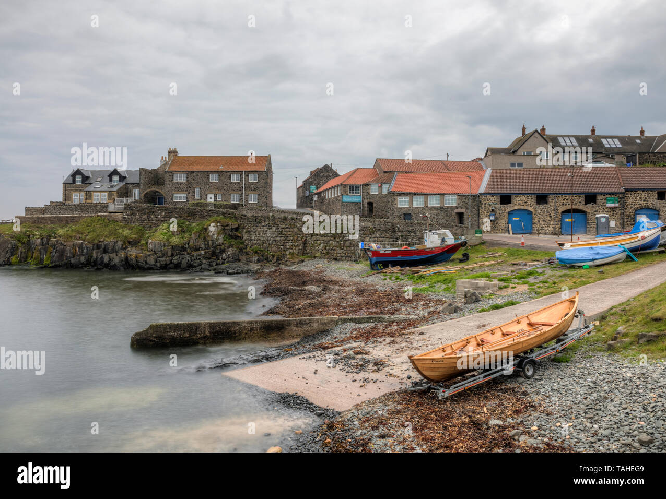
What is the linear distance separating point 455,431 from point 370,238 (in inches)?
1145

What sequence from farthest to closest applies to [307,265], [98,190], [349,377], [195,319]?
[98,190]
[307,265]
[195,319]
[349,377]

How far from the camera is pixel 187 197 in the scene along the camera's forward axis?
56997 mm

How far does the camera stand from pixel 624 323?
1138cm

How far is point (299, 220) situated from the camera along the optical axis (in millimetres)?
41203

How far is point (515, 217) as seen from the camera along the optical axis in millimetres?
38521

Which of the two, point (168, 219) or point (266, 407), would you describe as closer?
point (266, 407)

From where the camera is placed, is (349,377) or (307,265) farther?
(307,265)

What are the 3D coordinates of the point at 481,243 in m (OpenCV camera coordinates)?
(10.58, -0.43, 32.04)

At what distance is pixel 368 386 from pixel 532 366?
11.5 ft

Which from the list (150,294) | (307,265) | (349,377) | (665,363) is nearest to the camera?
(665,363)

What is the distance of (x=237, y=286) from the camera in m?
30.7

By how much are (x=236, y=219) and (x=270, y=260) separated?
669 cm

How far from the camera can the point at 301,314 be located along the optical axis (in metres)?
19.0

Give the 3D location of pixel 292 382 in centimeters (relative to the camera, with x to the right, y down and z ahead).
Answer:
(-100, 328, 1103)

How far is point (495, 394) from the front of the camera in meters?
8.79

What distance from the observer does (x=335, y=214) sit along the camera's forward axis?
52.8m

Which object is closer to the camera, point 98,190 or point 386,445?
point 386,445

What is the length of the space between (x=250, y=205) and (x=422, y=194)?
23647 millimetres

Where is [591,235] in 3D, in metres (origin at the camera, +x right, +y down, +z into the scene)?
(21.09, -1.17, 36.71)

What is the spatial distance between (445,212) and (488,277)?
68.8ft

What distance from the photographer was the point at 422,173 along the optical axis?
4599 cm

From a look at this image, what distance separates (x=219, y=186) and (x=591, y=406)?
53713 mm
